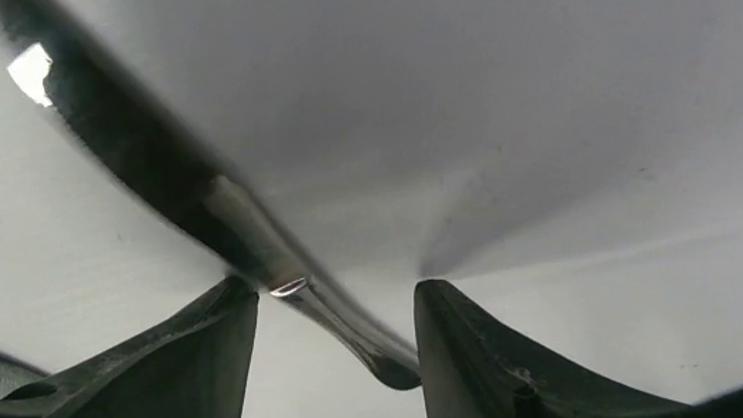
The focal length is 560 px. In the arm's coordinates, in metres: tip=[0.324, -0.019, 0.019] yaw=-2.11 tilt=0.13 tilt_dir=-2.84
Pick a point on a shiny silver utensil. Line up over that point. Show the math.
Shiny silver utensil: at (64, 70)
Where the gripper would land: (331, 279)
Error right in the picture ≈ -0.041 m
Error up in the picture ≈ 0.074 m
Picture right, in the arm's axes = (cos(yaw), sin(yaw)) = (cos(-2.11), sin(-2.11)) = (-0.513, -0.858)
Picture up, in the arm's axes = (-sin(yaw), cos(yaw)) = (0.858, -0.513)
Move = error right * picture right + error up * picture up = -0.041 * (-0.513, -0.858) + 0.074 * (0.858, -0.513) = (0.085, -0.003) m
New position = tip + move = (0.324, -0.019) + (0.085, -0.003) = (0.409, -0.022) m
Distance to move = sqrt(0.085^2 + (-0.003)^2) = 0.085 m
Lined up before moving (within 0.02 m)? 0.085 >= 0.02, so no
